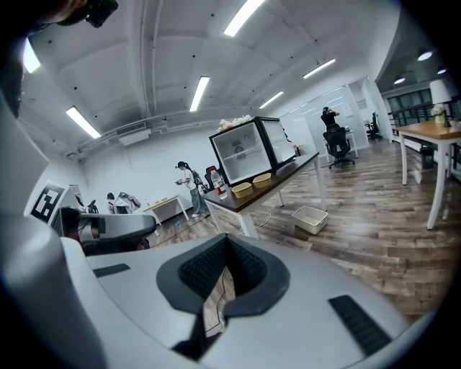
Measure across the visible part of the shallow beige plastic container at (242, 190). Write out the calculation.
Physical size ≈ 10.8 cm
Edge pixels: (234, 193), (252, 186)
Size in the image = √((252 - 234)² + (193 - 186)²) = 19 px
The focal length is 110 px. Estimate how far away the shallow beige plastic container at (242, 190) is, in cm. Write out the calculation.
Depth = focal length × physical size / size in the image = 110 × 10.8 / 19 = 62.5 cm
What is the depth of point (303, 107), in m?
3.422
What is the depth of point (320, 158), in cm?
338.2
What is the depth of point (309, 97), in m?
3.014
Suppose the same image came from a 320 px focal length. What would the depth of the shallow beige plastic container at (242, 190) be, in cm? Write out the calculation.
Depth = focal length × physical size / size in the image = 320 × 10.8 / 19 = 181.9 cm
